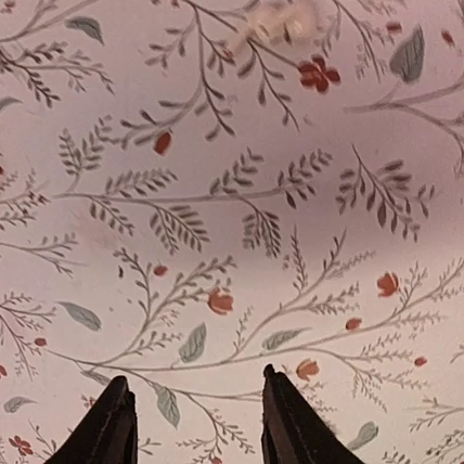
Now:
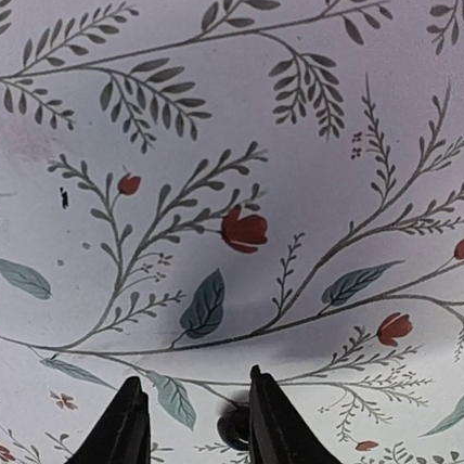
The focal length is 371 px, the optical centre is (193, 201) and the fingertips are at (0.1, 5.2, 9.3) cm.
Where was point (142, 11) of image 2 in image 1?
[179, 177]
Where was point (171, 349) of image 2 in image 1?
[170, 369]
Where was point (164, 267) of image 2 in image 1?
[173, 318]
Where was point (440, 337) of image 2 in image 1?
[339, 379]
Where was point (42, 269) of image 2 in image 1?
[98, 312]
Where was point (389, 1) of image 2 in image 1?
[314, 183]
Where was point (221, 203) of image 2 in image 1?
[209, 286]
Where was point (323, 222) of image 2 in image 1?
[264, 302]
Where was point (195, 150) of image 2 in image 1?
[199, 257]
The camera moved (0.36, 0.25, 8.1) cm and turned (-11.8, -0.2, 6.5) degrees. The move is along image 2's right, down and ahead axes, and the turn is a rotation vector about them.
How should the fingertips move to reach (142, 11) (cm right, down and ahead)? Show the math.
In image 1: (179, 177)
Lens distortion: too large to triangulate
Depth ≈ 8.4 cm
Right of the camera ≈ -1.3 cm
Down from the camera ≈ -4.8 cm
From the fingertips = (right, down, depth) - fingertips = (-1.3, -4.8, 8.4) - (0.1, 5.2, 9.3) = (-1.4, -10.0, -0.9) cm
Would closing now pinch that exact spot? no
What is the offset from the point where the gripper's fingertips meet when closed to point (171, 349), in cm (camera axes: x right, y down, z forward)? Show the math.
In image 1: (170, 369)
Lens distortion: too large to triangulate
Depth ≈ 10.9 cm
Right of the camera ≈ -0.7 cm
Down from the camera ≈ 4.6 cm
From the fingertips = (right, down, depth) - fingertips = (-0.7, 4.6, 10.9) - (0.1, 5.2, 9.3) = (-0.8, -0.6, 1.6) cm
Would closing now pinch that exact spot? no
